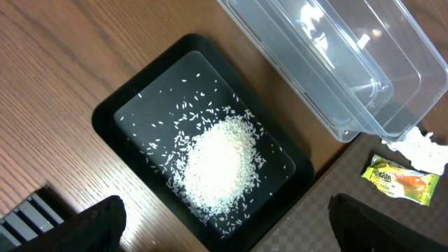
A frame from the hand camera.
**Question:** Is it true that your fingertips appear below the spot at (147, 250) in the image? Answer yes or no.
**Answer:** no

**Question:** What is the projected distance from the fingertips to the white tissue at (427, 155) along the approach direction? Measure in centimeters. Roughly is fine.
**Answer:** approx. 25 cm

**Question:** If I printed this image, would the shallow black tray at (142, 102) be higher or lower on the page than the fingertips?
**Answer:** higher

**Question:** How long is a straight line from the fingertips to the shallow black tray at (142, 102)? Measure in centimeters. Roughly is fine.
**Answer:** approx. 27 cm

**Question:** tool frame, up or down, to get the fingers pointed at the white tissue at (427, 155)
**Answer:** down

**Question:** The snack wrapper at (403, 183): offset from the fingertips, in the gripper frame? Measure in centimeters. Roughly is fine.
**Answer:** right: 30 cm, down: 18 cm, forward: 23 cm

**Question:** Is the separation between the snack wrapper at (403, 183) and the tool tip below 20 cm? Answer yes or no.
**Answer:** no

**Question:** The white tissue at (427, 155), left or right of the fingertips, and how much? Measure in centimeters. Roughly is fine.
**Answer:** right: 34 cm

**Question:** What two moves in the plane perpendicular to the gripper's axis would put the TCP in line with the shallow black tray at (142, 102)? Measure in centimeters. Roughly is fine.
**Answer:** left: 12 cm, down: 4 cm

